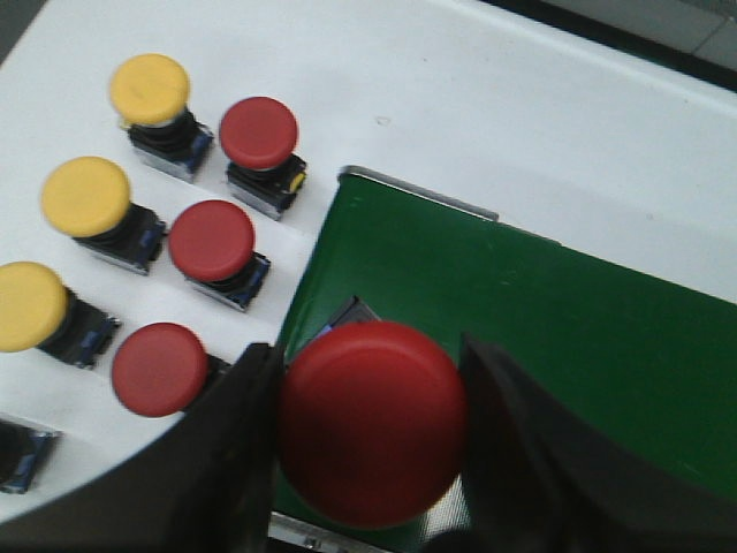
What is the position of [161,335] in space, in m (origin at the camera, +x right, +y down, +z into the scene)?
(-0.088, 0.036, 0.240)

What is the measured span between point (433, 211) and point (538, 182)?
0.119 m

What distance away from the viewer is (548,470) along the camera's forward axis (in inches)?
3.05

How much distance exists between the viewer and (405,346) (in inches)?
4.31

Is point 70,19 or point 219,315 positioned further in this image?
point 70,19

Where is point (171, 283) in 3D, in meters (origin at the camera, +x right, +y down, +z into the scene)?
(-0.112, 0.019, 0.320)

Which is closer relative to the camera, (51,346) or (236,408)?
(236,408)

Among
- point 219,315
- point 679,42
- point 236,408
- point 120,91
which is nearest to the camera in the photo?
point 236,408

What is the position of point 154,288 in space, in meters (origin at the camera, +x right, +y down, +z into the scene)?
(-0.121, 0.021, 0.319)

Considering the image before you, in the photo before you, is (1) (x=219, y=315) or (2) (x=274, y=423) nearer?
(2) (x=274, y=423)

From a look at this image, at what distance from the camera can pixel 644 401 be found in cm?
25.4

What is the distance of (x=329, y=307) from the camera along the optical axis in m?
0.253

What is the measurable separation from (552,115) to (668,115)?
3.22 inches

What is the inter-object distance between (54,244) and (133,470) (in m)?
0.291

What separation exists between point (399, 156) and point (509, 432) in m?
0.280

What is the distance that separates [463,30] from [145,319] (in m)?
0.279

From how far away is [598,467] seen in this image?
0.073 meters

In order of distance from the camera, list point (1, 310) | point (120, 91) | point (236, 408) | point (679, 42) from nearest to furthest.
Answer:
point (236, 408)
point (1, 310)
point (120, 91)
point (679, 42)

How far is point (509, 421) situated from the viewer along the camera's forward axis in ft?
0.300

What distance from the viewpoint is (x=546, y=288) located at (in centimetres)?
26.6

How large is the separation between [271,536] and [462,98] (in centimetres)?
27.8

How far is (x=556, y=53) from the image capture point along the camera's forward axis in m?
0.393

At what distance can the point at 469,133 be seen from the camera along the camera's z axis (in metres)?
0.367
